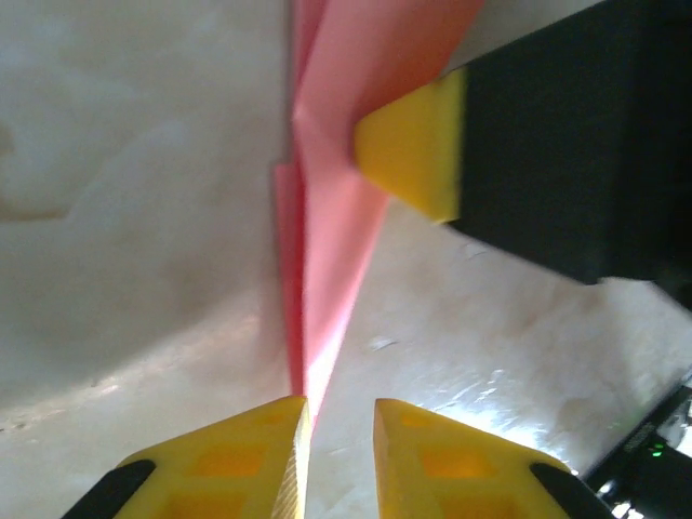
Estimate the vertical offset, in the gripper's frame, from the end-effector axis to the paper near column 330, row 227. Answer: 2.7 cm up
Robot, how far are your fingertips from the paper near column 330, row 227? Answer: 5.4 cm
